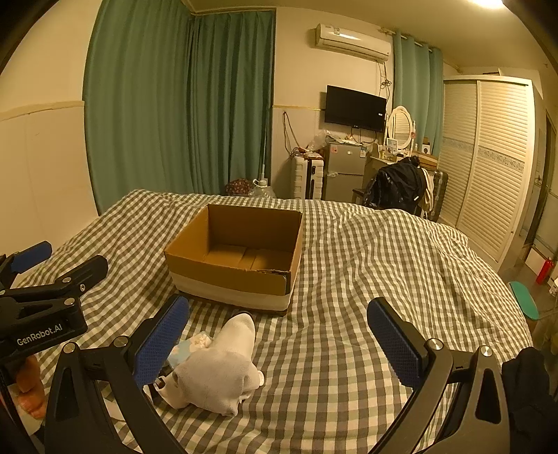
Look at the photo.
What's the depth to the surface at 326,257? About 45.0 cm.
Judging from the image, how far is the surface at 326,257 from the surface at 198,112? Around 219.0 cm, point to point.
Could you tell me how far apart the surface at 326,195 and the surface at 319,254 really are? Straight line: 163.1 cm.
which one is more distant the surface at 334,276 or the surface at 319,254 The surface at 319,254 is deeper.
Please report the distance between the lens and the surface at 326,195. Roughly 199.5 cm from the viewpoint.
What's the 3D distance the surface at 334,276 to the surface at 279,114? It's about 207.0 cm.
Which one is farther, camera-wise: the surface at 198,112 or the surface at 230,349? The surface at 198,112 is deeper.
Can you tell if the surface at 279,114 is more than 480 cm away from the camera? No.
